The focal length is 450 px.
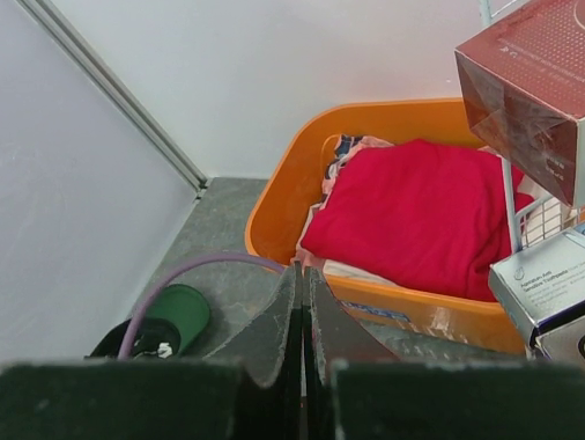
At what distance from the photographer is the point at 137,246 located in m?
0.944

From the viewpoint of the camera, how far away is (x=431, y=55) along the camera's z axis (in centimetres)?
53.0

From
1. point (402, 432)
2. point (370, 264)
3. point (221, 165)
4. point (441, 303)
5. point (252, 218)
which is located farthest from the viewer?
point (221, 165)

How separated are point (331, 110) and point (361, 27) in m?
0.143

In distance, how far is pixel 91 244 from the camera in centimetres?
86.6

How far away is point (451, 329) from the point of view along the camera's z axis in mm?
489

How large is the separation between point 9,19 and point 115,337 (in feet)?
1.776

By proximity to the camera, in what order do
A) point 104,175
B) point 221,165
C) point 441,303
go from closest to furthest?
1. point 441,303
2. point 104,175
3. point 221,165

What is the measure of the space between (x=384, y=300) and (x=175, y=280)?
1.608 ft

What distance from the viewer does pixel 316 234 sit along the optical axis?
606 millimetres

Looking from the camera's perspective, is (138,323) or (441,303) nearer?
(441,303)

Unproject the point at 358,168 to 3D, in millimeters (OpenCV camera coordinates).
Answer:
(95, -73, 638)

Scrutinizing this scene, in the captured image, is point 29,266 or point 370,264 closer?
point 370,264

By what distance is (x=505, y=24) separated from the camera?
0.151m

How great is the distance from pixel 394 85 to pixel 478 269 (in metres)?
0.273

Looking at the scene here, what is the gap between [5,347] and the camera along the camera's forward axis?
2.499 ft

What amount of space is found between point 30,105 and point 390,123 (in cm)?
58.8

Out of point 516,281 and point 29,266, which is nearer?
point 516,281

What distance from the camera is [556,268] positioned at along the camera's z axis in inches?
10.31

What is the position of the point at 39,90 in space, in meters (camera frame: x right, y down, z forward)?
(-0.424, -0.217, 0.766)

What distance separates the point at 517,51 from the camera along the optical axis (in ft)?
0.462

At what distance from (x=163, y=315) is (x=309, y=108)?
1.389 feet

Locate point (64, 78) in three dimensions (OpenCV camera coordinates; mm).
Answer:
(-399, -248, 795)
